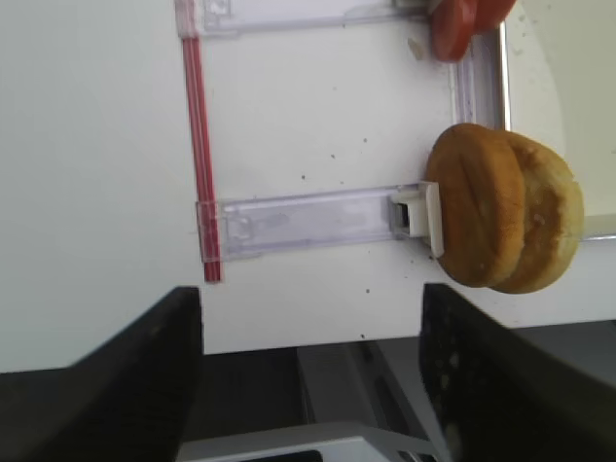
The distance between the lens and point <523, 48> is twenty-nine centimetres.
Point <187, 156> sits thirty centimetres from the camera.
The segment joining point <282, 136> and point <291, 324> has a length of twelve centimetres.
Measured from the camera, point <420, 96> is thirty centimetres away.
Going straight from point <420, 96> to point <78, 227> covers twenty-three centimetres.
